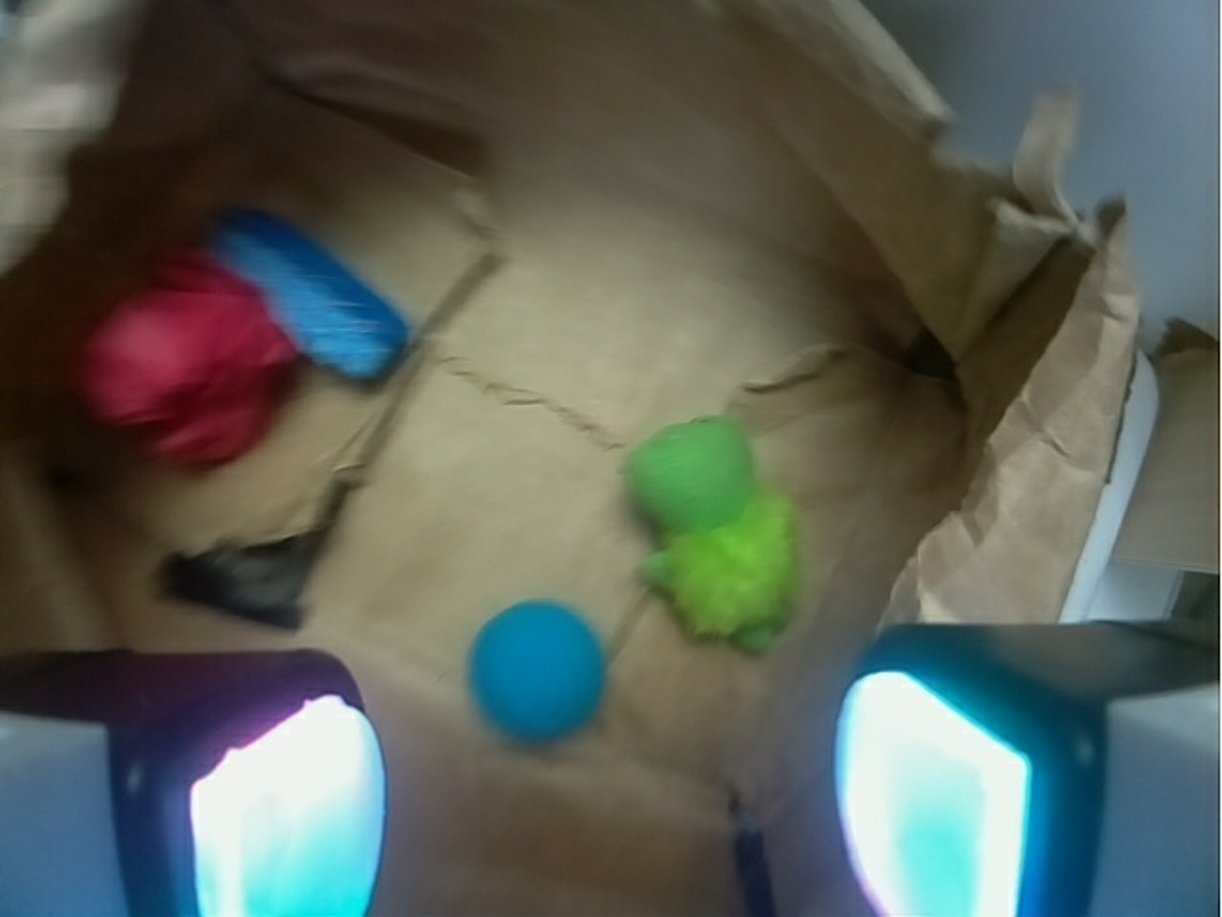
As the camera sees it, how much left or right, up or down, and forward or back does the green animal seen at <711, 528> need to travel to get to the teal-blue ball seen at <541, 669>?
0.047m to the left; 0.040m down; 0.003m forward
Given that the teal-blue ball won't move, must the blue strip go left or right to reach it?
right
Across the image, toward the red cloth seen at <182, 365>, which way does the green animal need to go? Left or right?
left
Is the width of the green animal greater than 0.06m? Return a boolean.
false
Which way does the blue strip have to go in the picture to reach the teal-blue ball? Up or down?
down
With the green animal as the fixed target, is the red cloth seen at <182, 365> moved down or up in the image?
down
